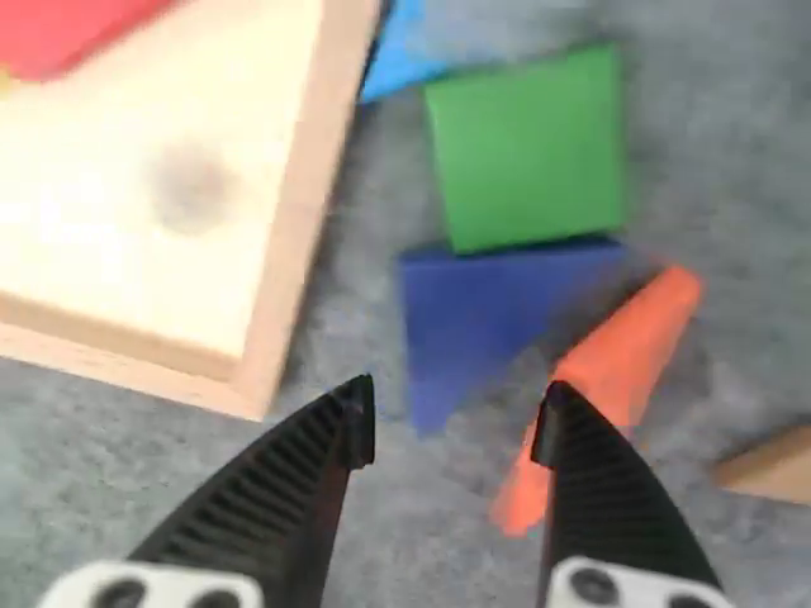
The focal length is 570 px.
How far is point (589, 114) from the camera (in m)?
0.111
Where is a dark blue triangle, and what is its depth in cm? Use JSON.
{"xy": [477, 309], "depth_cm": 12.9}
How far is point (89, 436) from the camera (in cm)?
15.6
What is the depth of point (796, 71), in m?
0.112
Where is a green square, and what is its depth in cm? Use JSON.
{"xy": [527, 136], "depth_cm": 11.3}
